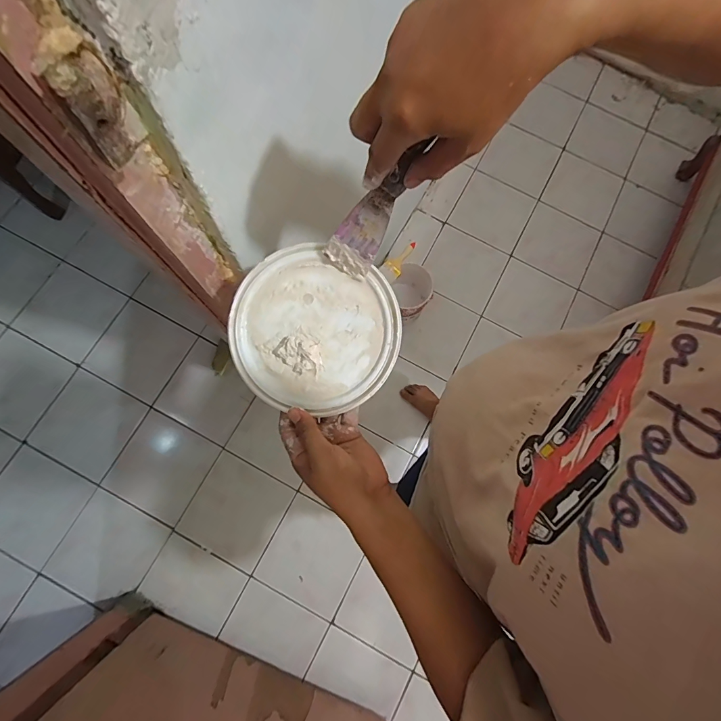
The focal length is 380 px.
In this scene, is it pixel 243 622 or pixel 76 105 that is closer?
pixel 76 105

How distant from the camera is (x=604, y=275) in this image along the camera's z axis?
5.580 feet

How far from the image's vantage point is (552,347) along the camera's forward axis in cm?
36.4

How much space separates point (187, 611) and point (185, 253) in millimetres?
1327

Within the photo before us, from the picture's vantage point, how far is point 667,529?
19.5 cm

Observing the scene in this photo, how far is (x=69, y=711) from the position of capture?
0.769 meters

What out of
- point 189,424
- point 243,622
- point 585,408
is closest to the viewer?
point 585,408

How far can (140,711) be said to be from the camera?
83.8 cm

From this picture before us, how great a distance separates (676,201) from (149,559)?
2601 millimetres

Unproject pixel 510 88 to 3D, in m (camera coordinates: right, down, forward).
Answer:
(0.080, -0.145, 0.204)

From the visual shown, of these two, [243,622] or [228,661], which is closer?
[228,661]

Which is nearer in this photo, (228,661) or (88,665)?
(88,665)

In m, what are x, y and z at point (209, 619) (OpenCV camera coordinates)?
(-0.491, 0.843, 1.236)

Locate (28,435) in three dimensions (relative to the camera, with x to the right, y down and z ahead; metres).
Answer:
(-1.187, 0.269, 1.359)

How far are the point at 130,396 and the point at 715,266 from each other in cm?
203.2

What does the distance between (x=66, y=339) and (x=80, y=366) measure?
0.430 feet

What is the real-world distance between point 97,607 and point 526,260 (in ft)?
6.679

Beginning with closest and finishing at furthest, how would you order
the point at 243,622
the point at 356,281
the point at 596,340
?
the point at 596,340
the point at 356,281
the point at 243,622

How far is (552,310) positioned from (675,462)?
1488 millimetres

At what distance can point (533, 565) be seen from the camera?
9.26 inches

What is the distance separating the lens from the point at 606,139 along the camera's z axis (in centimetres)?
166.4

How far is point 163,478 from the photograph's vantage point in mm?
1350

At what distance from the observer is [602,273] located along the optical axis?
170.1cm
